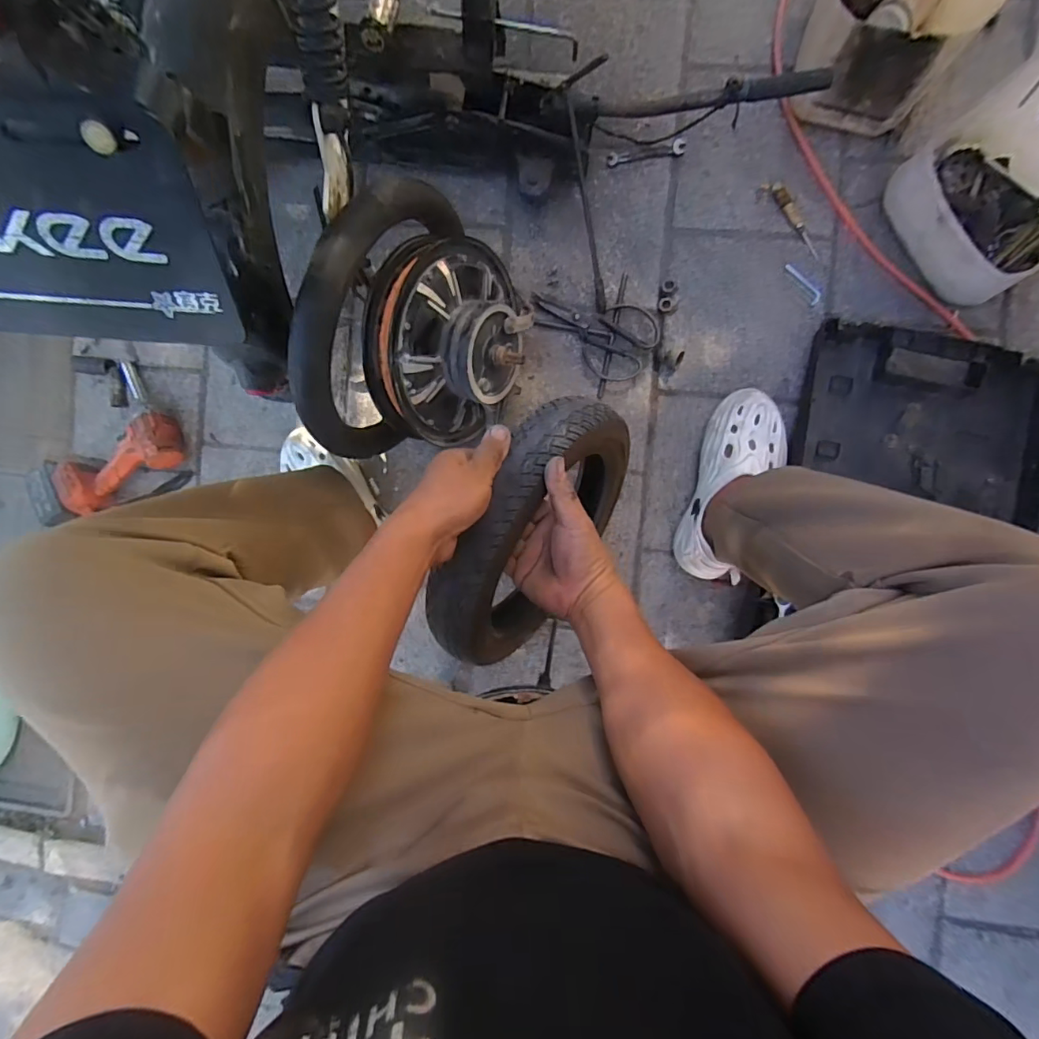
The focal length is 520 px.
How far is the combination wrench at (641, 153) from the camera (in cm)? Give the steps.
Edge pixels: (606, 159), (686, 146)
Actual size across the view: about 13.0 cm
Apparent size = sqrt((686 - 606)^2 + (159 - 146)^2) = 81 px
Depth = focal length * actual size / apparent size = 520 * 13.0 / 81 = 83.5 cm
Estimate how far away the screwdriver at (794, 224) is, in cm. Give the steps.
Edge pixels: (771, 184), (818, 258)
Actual size across the view: about 13.6 cm
Apparent size = sqrt((818 - 771)^2 + (258 - 184)^2) = 88 px
Depth = focal length * actual size / apparent size = 520 * 13.6 / 88 = 80.4 cm
